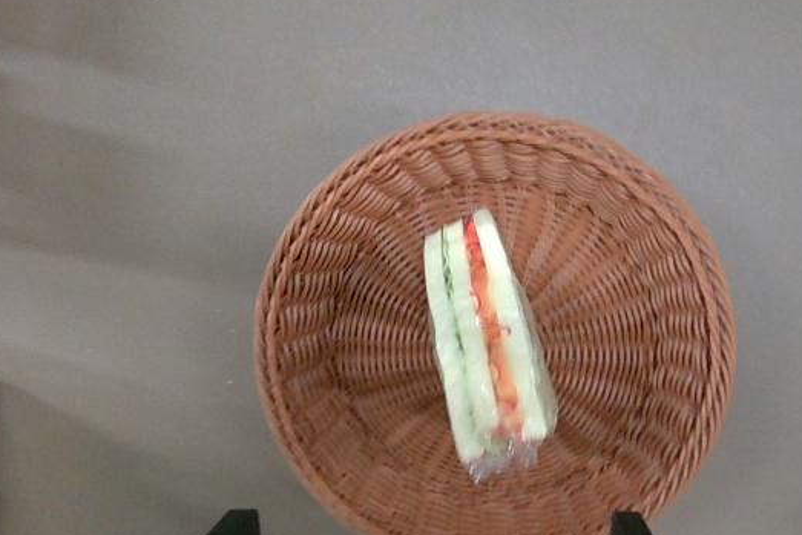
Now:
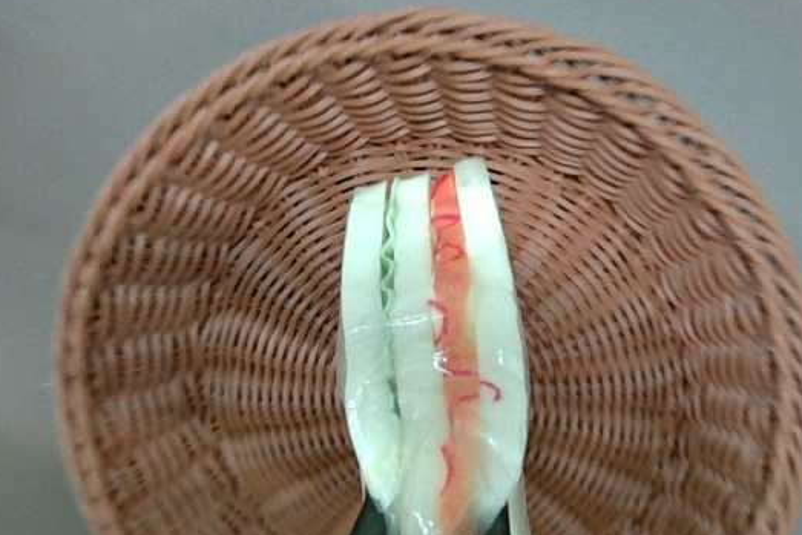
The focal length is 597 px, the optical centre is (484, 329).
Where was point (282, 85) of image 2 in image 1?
[377, 170]
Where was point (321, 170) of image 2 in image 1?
[397, 213]
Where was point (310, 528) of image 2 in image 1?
[419, 451]
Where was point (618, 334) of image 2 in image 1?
[606, 291]
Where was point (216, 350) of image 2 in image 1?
[343, 340]
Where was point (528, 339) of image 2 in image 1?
[546, 302]
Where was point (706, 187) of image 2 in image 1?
[642, 196]
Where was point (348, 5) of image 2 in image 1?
[398, 102]
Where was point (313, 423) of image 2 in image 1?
[414, 380]
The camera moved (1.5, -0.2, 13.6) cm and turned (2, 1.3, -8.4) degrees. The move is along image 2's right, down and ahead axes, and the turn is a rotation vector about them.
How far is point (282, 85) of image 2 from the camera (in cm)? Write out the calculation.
In image 1: (377, 170)
Lens distortion: small
Without the rotation = (377, 170) rotated by (-2, -1.3, 8.4) degrees = (387, 177)
Disparity in x = 387 - 282 = 105 px
Pixels from centre = 387 - 484 = -97 px
Depth = (focal length * move right - pixels from centre * move ahead) / disparity = (597 * 1.5 - (-97) * 13.6) / 105 = (895.5 - (-1319.2)) / 105 = 2214.7 / 105 = 21.1 cm
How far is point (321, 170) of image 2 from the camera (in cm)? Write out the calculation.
In image 1: (397, 213)
Lens distortion: small
Without the rotation = (397, 213) rotated by (-2, -1.3, 8.4) degrees = (400, 222)
Disparity in x = 400 - 321 = 79 px
Pixels from centre = 400 - 484 = -84 px
Depth = (focal length * move right - pixels from centre * move ahead) / disparity = (597 * 1.5 - (-84) * 13.6) / 79 = (895.5 - (-1142.4)) / 79 = 2037.9 / 79 = 25.8 cm
